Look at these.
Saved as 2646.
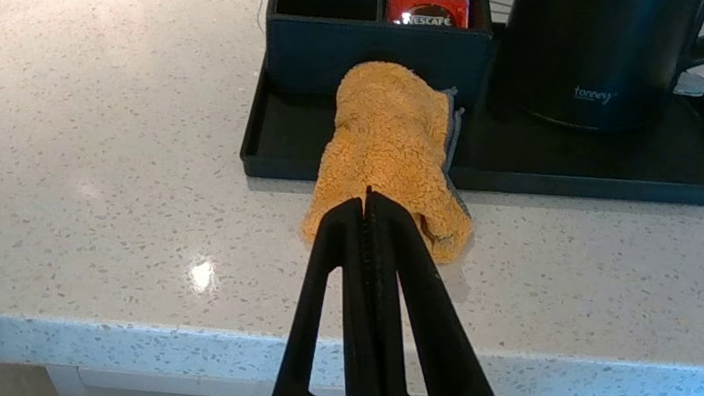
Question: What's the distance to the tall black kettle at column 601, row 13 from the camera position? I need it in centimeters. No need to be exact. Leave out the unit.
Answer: 40

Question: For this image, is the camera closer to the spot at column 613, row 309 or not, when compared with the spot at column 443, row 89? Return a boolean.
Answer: true

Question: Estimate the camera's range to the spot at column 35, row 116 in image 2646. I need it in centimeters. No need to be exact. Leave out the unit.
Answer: 38

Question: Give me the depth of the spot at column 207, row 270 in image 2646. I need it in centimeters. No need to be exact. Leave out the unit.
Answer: 30

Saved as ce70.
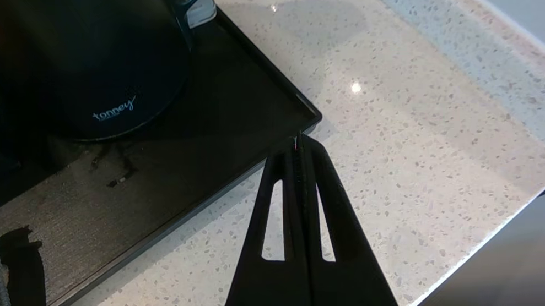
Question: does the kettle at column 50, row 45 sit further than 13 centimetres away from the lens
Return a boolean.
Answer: true

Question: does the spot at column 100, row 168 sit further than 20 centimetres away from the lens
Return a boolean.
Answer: true

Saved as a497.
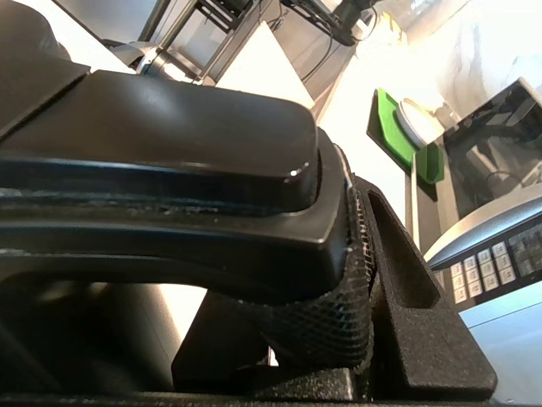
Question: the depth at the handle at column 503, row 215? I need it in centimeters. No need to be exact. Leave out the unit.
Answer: 44

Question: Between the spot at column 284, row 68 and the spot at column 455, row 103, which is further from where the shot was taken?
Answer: spot at column 455, row 103

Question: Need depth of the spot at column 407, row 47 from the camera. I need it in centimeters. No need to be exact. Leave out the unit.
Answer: 128

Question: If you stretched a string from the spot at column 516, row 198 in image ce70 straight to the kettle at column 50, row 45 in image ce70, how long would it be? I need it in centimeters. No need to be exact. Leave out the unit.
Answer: 30

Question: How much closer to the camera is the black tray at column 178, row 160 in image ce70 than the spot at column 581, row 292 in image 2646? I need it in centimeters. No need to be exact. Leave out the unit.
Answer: 7

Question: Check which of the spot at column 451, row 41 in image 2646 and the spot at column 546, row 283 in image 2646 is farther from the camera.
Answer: spot at column 451, row 41 in image 2646

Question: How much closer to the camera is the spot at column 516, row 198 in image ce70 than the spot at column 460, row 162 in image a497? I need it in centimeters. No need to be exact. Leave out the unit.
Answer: 37

